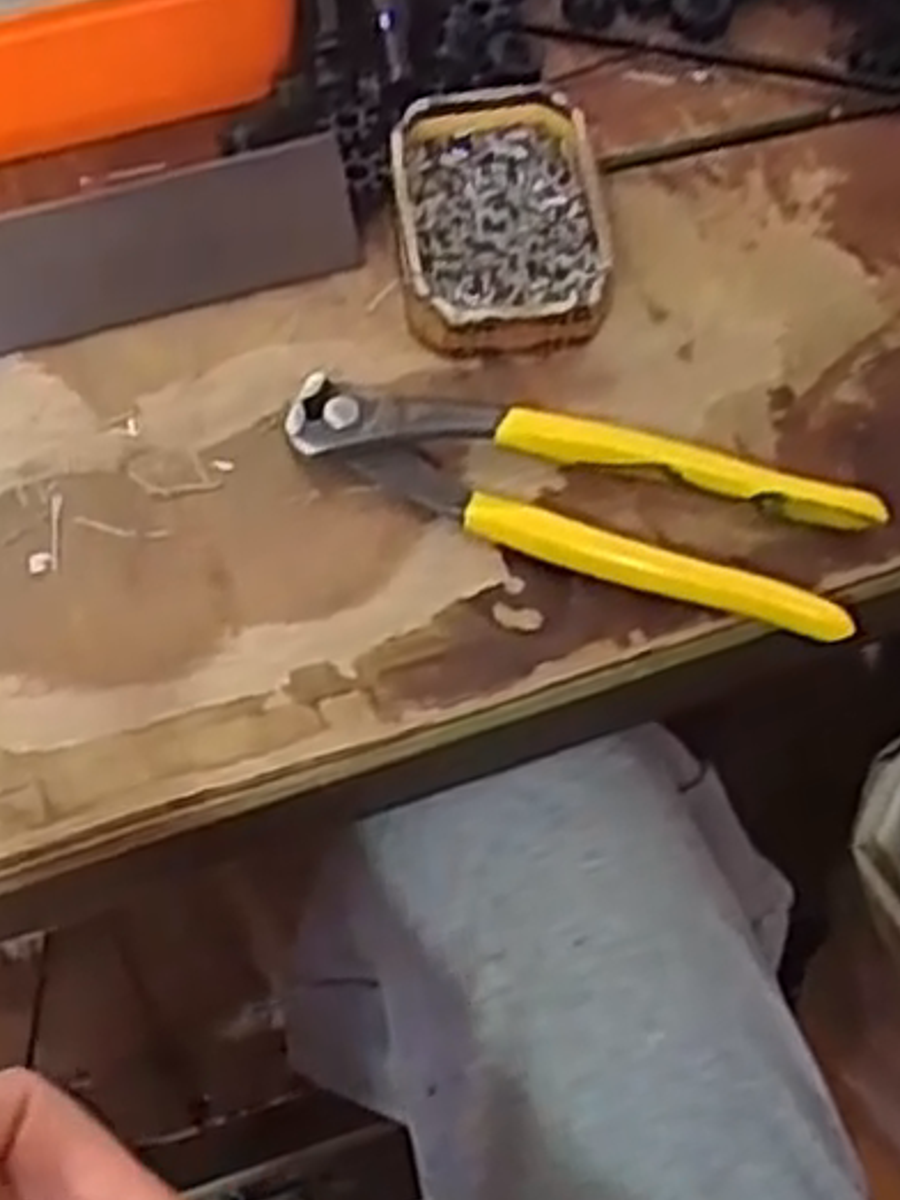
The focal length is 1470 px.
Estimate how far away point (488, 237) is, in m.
0.443
